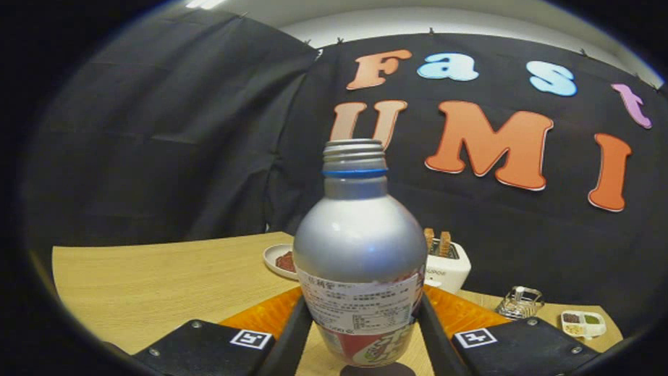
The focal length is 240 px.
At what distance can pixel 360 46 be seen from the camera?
892 mm

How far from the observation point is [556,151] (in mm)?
453

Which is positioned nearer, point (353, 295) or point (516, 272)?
point (353, 295)

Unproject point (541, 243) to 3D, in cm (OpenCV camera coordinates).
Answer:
(59.0, 16.9, 46.6)

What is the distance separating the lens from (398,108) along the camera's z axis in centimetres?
77.5

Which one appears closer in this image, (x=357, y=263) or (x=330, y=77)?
(x=357, y=263)

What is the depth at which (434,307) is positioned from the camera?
0.101 metres

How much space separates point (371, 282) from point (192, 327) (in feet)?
0.274

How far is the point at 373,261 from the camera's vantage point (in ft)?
0.289

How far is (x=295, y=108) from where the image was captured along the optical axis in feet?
3.149

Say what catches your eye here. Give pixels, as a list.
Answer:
- table (142, 283)

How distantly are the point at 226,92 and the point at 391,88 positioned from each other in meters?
0.610

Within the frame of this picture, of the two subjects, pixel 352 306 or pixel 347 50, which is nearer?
pixel 352 306

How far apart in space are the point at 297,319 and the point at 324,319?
0.54 inches

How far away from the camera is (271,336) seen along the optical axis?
7.6 cm

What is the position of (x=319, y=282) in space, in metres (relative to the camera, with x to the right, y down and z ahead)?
(-0.007, 0.047, 0.095)

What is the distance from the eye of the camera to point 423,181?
0.708m

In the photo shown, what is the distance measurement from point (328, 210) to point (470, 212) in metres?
0.652
